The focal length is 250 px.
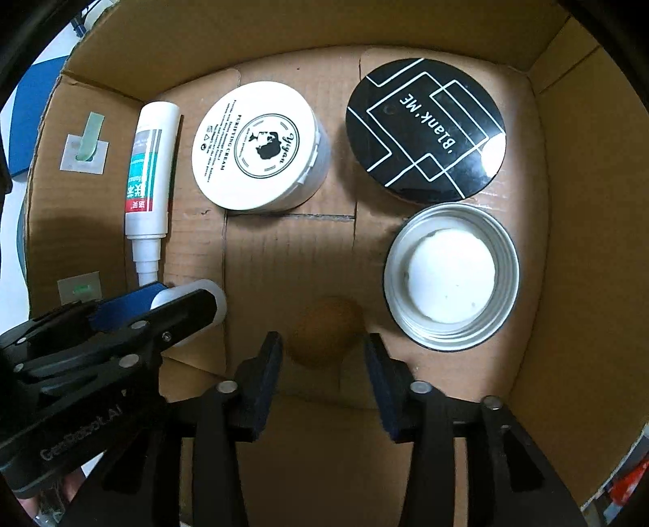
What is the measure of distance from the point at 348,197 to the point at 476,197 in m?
0.071

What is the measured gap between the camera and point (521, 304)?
0.373ft

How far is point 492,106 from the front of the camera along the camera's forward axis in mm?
74

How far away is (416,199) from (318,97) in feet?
0.285

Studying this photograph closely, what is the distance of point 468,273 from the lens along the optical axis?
98mm

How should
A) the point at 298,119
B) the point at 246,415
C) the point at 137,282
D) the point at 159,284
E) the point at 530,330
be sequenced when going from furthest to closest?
the point at 137,282, the point at 159,284, the point at 530,330, the point at 298,119, the point at 246,415

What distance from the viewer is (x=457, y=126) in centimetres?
8.2

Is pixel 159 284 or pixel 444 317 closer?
pixel 444 317

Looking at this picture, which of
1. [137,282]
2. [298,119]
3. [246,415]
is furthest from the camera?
[137,282]

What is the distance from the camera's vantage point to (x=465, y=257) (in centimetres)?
9.7

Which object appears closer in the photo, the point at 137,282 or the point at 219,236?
the point at 219,236

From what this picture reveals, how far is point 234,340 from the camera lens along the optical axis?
162mm

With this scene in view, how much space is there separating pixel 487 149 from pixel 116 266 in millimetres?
274

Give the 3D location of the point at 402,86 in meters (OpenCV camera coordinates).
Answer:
(0.036, -0.085, 0.084)

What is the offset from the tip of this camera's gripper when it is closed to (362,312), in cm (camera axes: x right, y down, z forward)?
(2.2, -1.6, 0.9)

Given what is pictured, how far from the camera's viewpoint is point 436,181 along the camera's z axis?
0.092 meters

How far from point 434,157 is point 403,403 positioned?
0.095 metres

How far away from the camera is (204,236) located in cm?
15.3

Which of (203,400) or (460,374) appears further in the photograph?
(460,374)

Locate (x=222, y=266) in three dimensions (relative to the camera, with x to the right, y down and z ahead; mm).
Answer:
(-65, -6, 154)

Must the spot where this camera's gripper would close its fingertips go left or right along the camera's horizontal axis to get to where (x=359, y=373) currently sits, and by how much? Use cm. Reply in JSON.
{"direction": "right", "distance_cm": 2.2}

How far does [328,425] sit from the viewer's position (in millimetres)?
132

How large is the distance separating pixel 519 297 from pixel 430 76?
129 millimetres

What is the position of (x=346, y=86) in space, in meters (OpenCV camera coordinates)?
(0.014, -0.111, 0.116)

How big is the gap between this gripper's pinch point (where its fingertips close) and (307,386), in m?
0.048

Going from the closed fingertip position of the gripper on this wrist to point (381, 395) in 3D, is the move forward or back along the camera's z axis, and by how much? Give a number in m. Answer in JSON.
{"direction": "back", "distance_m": 0.050}

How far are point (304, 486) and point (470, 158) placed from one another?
166mm
